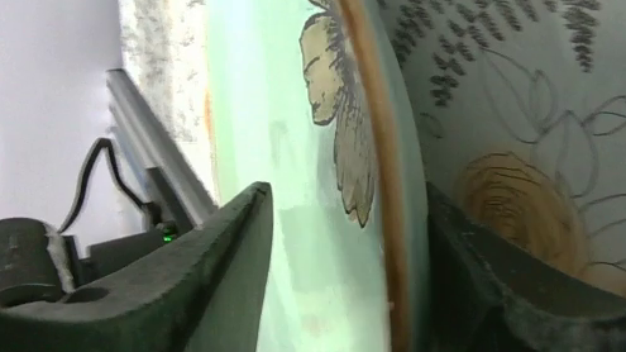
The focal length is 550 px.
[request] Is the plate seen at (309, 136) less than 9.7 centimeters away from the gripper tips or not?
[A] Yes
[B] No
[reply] [A] Yes
